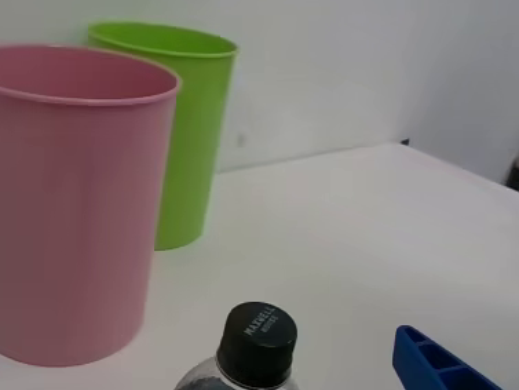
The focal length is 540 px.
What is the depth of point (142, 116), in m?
0.364
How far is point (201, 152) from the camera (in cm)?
58.2
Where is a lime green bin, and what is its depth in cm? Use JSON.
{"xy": [189, 130], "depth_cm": 55.5}
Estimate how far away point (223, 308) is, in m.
0.531
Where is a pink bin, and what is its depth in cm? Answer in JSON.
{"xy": [65, 199], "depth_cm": 36.8}
